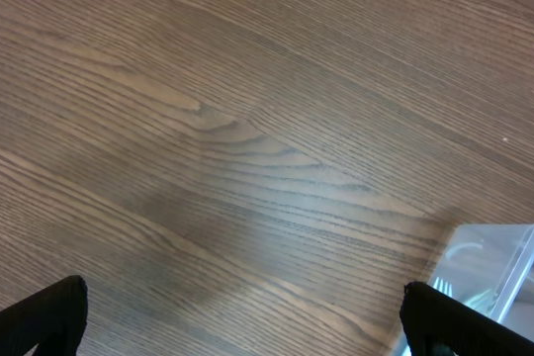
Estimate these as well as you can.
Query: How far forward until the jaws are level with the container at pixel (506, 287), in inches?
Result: 3.8 inches.
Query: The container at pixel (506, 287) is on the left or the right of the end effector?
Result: Right.
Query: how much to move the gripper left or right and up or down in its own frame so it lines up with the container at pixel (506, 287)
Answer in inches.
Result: Right: 7.2 inches, then down: 3.7 inches.
